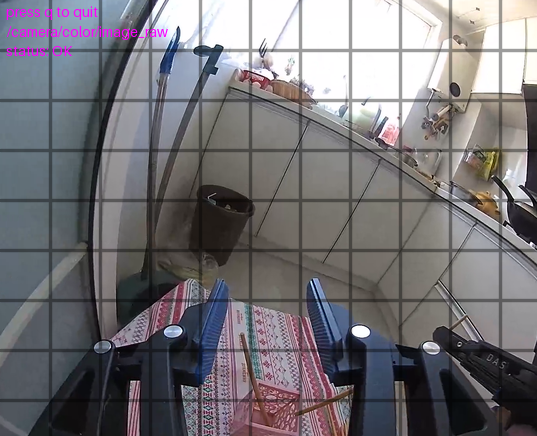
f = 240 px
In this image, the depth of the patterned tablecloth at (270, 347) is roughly 18 inches.
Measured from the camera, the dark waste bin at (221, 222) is 37 inches away.
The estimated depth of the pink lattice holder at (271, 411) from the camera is 12 inches.
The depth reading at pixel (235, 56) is 34 inches.
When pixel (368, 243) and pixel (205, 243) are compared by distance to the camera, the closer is pixel (205, 243).
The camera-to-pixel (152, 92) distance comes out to 17 inches.
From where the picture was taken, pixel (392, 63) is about 54 inches away.
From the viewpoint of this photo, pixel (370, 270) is 53 inches away.
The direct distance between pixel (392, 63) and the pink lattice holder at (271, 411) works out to 80 inches.
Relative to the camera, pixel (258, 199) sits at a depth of 47 inches.
